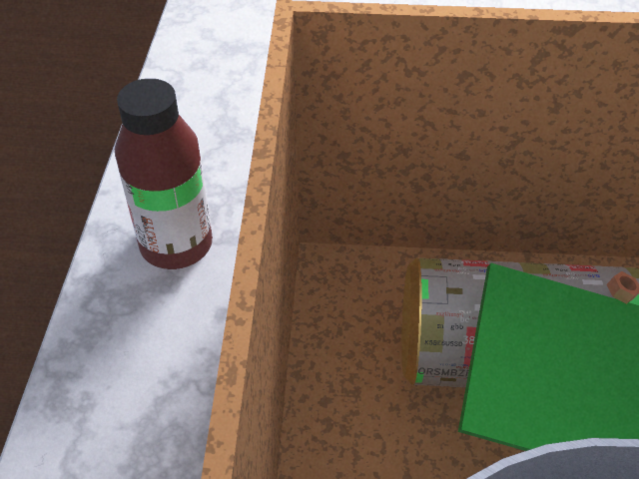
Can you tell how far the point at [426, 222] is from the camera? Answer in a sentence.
The estimated depth of the point at [426, 222] from the camera is 49.1cm.

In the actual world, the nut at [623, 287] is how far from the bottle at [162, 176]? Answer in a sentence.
Going straight from the nut at [623, 287] to the bottle at [162, 176] covers 23.9cm.

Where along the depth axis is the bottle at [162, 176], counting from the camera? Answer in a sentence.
The depth of the bottle at [162, 176] is 44.2cm.

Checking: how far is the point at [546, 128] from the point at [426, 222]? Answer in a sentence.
The straight-line distance between the point at [546, 128] and the point at [426, 222] is 9.4cm.

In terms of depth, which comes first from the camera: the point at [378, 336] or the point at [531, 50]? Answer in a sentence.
Checking the point at [378, 336] against the point at [531, 50], the one with less depth is the point at [531, 50].

